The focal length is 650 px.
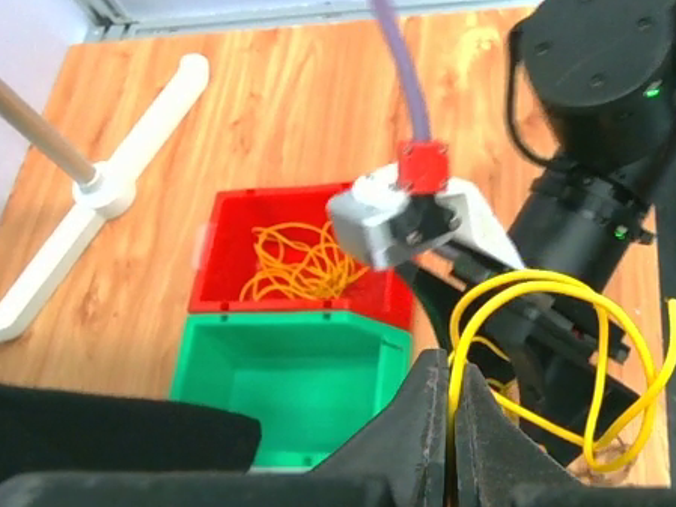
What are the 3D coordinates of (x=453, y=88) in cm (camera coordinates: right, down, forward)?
(12.5, -17.5, 68.8)

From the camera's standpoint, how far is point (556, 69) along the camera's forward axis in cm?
24.0

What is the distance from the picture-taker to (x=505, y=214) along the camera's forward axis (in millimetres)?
598

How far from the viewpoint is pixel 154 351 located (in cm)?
65.6

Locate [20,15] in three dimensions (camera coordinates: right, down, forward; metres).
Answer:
(-0.363, -0.276, 0.849)

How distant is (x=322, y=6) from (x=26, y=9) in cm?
34.7

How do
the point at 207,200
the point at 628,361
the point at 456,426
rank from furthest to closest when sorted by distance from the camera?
1. the point at 207,200
2. the point at 628,361
3. the point at 456,426

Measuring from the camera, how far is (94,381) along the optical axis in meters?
0.662

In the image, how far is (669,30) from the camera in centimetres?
22.3

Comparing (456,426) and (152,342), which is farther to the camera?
(152,342)

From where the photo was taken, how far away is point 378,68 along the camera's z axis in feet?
2.411

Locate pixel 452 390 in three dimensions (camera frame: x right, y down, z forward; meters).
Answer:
(0.021, 0.025, 0.118)

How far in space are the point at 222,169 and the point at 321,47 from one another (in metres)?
0.185

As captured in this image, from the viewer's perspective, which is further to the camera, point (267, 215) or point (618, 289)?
point (267, 215)

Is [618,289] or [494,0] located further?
[494,0]

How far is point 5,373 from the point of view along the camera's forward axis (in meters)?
0.700

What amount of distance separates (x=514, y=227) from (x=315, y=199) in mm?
302

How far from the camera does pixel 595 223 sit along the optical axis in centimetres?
28.8

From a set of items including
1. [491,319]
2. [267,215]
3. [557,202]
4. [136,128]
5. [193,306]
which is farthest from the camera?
[136,128]

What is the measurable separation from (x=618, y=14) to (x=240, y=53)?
63.3cm

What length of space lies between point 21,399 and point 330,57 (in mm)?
565

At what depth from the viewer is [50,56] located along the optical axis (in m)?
0.887

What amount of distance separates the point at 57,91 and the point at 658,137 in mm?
794
